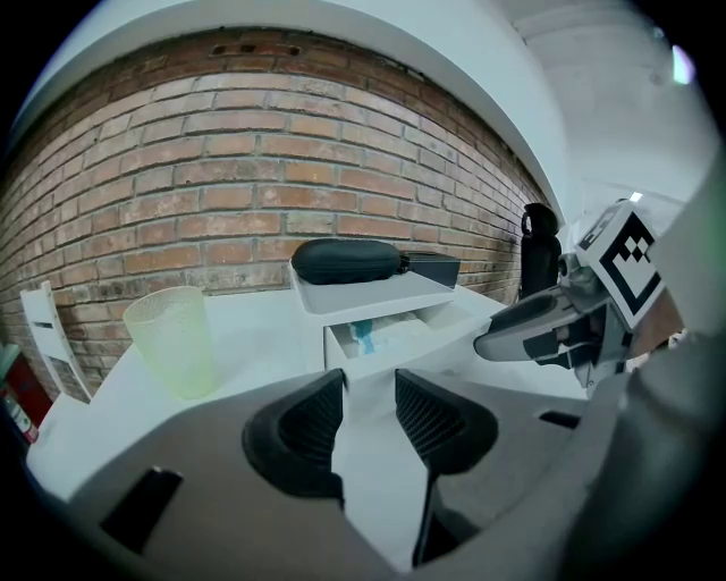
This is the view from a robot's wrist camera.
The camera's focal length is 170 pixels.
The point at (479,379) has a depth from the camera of 16.3 centimetres.
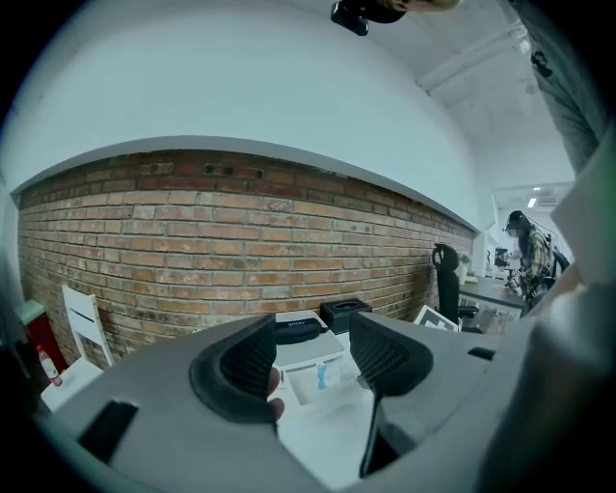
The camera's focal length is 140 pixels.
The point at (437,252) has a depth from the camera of 79.2 centimetres.
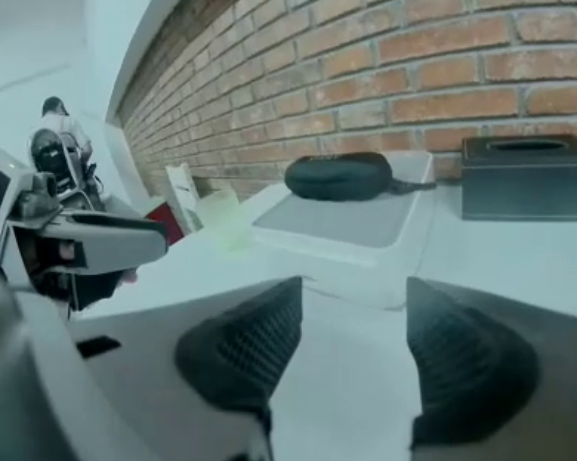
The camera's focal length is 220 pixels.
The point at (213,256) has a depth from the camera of 44.5 centimetres.
